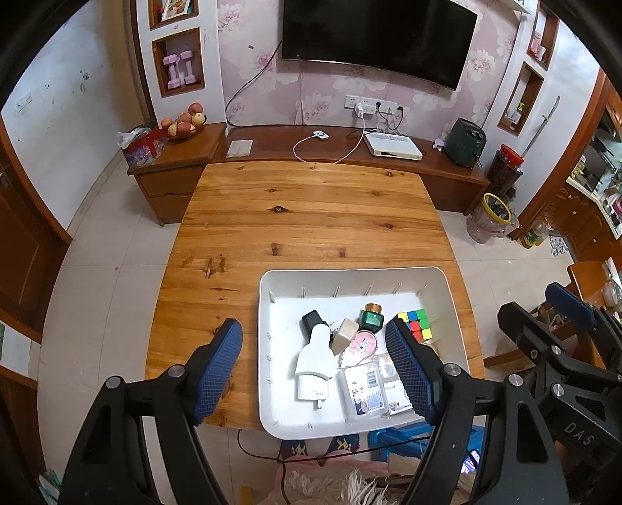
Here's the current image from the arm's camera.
I'm trying to figure out if point (372, 261) or point (513, 228) is closer to the camera. Which? Point (372, 261) is closer.
depth of point (262, 303)
(in mm) Around 332 mm.
Give the depth of point (376, 444) relative to the camera. (in mm) About 718 mm.
Is the separation between point (321, 343) and the camera under 200 mm? True or false? False
Along the viewing direction, how far away is point (321, 409), in mm? Estimated at 314 mm.
What distance is point (404, 94) from the camera at, in mm? Somewhere near 1113 mm.
